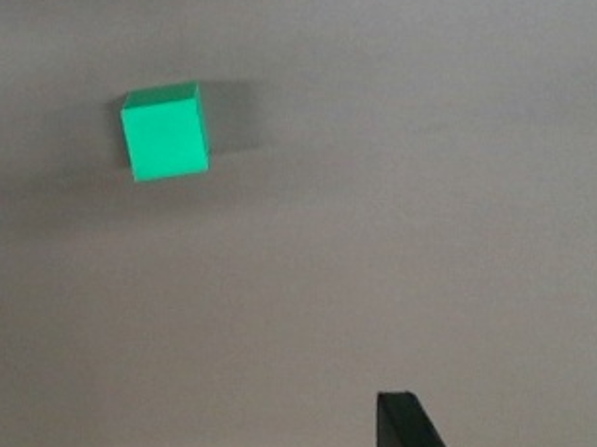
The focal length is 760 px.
Prompt: Does the camera see the green cube at [166, 133] from a shorter distance than the point at [424, 360]? (Y/N)
Response: Y

Prompt: What's the depth to the point at [485, 319]? Use a full sentence.
Response: Seen from the camera, the point at [485, 319] lies at a depth of 17.0 in.

Prompt: What depth would a depth sensor at the camera report for the point at [372, 103]? Use a full sentence.
Response: The z-distance from the camera to the point at [372, 103] is 14.8 in.

Prompt: closer one? the point at [12, 100] / the point at [55, 325]
Use a full sentence.
Response: Comparing the point at [12, 100] with the point at [55, 325], the nearer to the camera is the point at [12, 100].

Prompt: How far from the camera would you say the point at [282, 405] is? Use a full sentence.
Response: Relative to the camera, the point at [282, 405] sits at a depth of 17.5 in.

Prompt: What distance is there between the point at [407, 177] and the green cube at [166, 133]? Use a full sentence.
Response: Between the point at [407, 177] and the green cube at [166, 133], the distance is 5.0 in.

Prompt: From this vantage point, how far off is the point at [407, 177]? Use a full sentence.
Response: From the look of it, the point at [407, 177] is 15.5 in from the camera.

Prompt: How far is the point at [372, 103] away from the point at [282, 405]? Use a full sentence.
Response: From the point at [372, 103] to the point at [282, 405] it is 7.2 in.

